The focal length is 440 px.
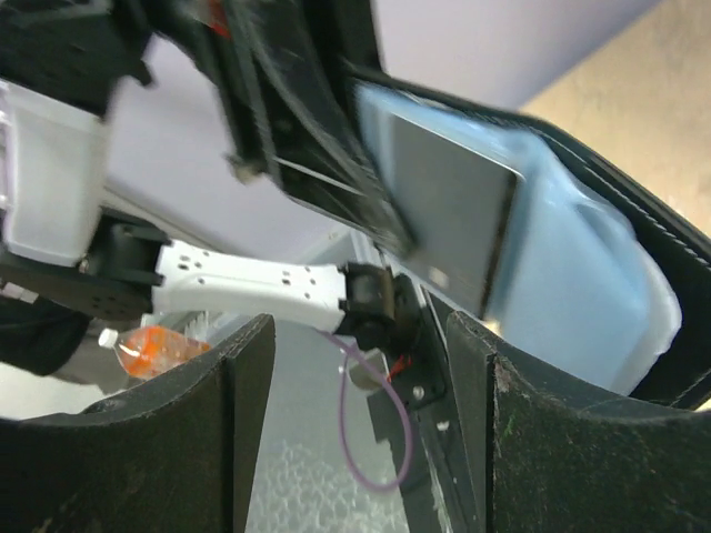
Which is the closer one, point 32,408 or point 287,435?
point 287,435

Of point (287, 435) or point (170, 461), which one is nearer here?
point (170, 461)

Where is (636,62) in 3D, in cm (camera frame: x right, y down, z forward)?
(35.4, -27.2, 55.8)

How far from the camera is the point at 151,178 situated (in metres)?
0.67

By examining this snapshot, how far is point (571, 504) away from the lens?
6.4cm

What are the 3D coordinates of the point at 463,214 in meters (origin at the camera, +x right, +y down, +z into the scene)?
(0.038, -0.021, 0.163)

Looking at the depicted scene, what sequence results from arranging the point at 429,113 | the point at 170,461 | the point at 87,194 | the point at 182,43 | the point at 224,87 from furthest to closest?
1. the point at 87,194
2. the point at 182,43
3. the point at 224,87
4. the point at 429,113
5. the point at 170,461

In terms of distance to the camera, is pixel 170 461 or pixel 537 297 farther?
pixel 537 297

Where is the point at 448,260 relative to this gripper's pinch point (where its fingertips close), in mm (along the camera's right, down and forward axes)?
(38, -21, 37)

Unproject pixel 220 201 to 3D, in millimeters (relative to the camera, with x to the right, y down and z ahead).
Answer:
(-236, -117, 722)

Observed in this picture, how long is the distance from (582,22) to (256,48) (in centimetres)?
62.9

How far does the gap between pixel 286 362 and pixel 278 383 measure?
3.7 cm

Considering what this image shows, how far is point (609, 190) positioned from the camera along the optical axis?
12.5 centimetres

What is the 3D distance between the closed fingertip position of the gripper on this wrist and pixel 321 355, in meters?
0.56

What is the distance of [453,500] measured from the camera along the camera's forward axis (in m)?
0.47

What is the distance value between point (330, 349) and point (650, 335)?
0.58 m

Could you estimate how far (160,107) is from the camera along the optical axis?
1.932 feet

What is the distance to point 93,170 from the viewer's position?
1.003 ft

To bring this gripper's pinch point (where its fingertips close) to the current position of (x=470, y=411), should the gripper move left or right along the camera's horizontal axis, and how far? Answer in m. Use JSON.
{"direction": "right", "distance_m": 0.030}

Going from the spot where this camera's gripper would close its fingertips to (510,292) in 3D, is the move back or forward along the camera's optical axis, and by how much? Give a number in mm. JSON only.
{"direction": "forward", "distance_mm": 22}

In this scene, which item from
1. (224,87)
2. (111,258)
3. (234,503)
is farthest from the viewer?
(111,258)

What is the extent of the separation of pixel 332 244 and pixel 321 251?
1.15 inches

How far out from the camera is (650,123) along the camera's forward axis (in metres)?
0.51

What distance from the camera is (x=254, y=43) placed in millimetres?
158

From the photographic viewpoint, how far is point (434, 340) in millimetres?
566

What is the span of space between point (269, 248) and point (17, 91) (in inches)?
22.79

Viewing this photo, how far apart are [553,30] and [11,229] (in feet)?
2.24
